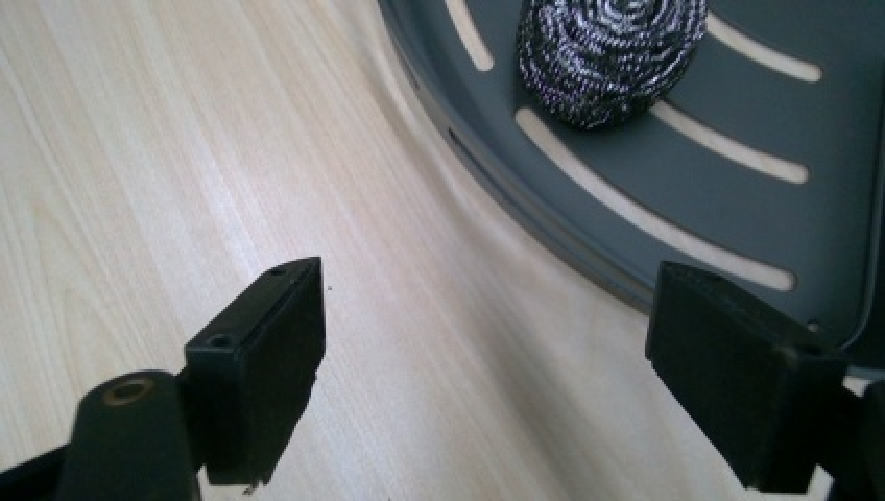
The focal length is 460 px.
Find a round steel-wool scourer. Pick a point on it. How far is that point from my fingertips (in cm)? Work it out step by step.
Where the fingertips would meet: at (477, 276), depth ≈ 11.2 cm
Round steel-wool scourer: at (604, 49), depth ≈ 14.2 cm
Ahead = object depth − fingertip depth = 14.2 − 11.2 = 3.0 cm
Right of the fingertips ≈ 4.2 cm
Down from the fingertips ≈ -7.0 cm
Distance = √(ahead² + right² + down²) = √(3.0² + 4.2² + (-7.0)²) = 8.7 cm
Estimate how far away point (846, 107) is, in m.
0.168
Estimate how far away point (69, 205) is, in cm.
19.3
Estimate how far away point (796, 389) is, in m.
0.062
